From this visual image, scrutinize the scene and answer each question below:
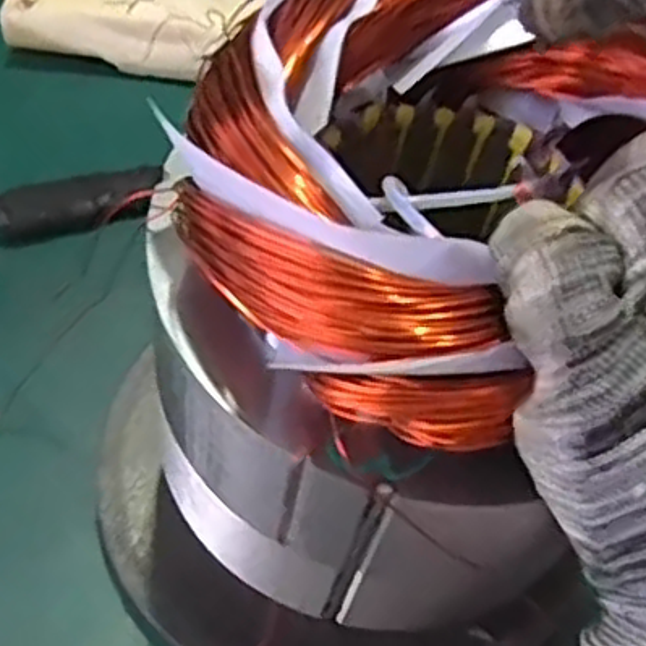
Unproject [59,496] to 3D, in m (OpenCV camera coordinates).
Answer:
(-0.106, 0.070, 0.372)

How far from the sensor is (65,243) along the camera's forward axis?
0.435 m

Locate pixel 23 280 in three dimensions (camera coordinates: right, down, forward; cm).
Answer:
(-13.5, -1.8, 42.7)

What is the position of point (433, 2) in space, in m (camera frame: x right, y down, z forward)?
(0.028, -0.084, 0.274)

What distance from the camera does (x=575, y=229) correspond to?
0.640 feet

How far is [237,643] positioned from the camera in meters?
0.335

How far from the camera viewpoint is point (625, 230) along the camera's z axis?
195mm

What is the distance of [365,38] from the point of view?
27.7 cm

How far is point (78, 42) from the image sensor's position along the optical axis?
0.510m

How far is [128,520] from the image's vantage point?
36.2 cm

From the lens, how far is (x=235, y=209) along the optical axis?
221 millimetres

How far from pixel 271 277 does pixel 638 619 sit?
116 mm

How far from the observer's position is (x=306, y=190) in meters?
0.223
